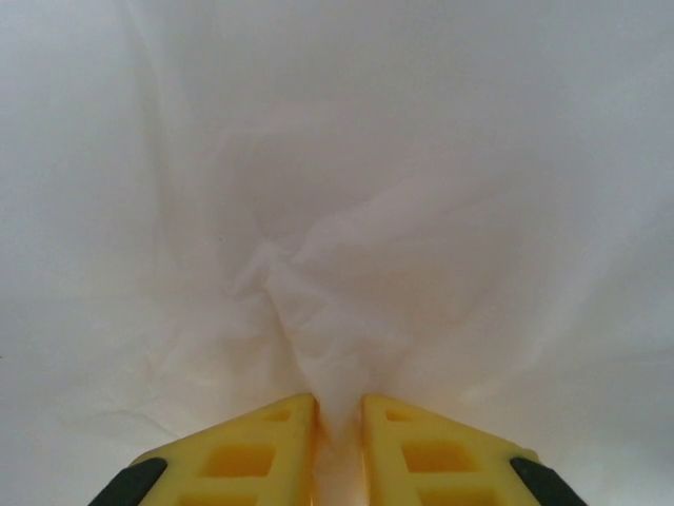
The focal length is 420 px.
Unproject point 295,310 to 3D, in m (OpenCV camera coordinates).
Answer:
(-0.008, 0.010, 0.081)

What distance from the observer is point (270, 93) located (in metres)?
0.075

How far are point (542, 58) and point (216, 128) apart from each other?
0.198ft

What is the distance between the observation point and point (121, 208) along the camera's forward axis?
0.266ft

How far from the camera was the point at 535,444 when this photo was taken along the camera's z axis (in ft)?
0.273

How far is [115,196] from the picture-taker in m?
0.081

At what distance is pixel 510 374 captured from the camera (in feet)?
0.264

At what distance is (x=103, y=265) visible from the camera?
0.273 feet

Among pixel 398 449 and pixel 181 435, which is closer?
pixel 398 449

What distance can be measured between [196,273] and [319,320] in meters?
0.026

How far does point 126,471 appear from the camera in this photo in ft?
0.199

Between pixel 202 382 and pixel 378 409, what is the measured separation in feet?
0.121

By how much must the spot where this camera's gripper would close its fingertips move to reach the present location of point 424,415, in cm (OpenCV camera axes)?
(1.6, -0.5, -1.5)

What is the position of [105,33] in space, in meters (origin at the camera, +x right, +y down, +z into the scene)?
(-0.042, -0.041, 0.075)

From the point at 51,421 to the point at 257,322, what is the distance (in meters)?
0.052

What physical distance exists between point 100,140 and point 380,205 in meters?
0.055

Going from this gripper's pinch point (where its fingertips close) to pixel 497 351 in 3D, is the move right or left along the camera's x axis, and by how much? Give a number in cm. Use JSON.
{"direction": "right", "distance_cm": 3.0}

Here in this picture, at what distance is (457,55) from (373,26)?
0.62 inches

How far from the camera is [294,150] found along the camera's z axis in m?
0.076

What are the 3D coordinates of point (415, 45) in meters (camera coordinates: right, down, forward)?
(0.014, -0.037, 0.073)

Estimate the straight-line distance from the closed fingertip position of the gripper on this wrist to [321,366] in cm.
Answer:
1.7

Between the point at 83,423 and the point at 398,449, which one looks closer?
the point at 398,449

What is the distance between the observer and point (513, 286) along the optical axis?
7.8cm
